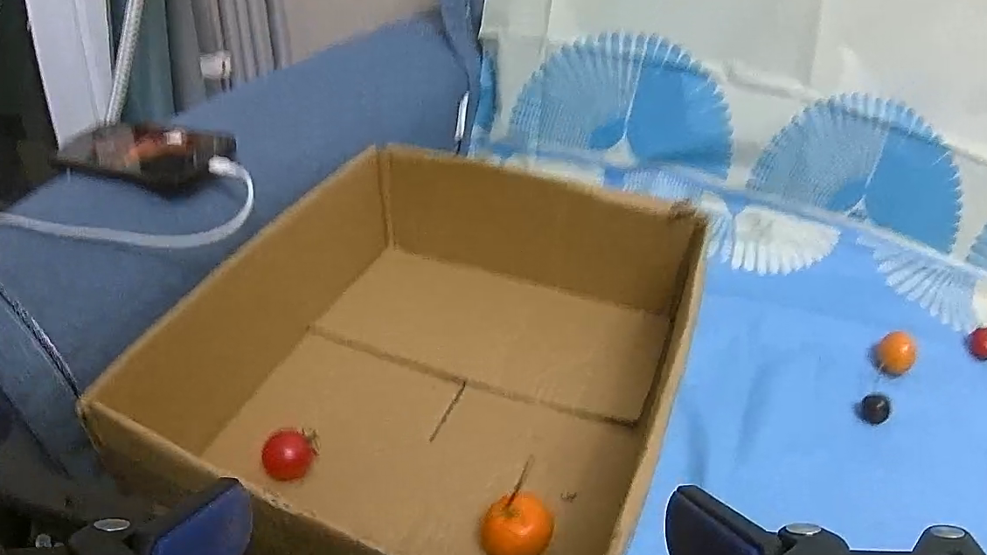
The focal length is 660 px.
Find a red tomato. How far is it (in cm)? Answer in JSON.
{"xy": [288, 456], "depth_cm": 38.0}
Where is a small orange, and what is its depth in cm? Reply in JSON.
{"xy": [516, 527], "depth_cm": 33.2}
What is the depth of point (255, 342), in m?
0.44
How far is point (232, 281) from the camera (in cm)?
40.6
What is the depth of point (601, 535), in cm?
36.0
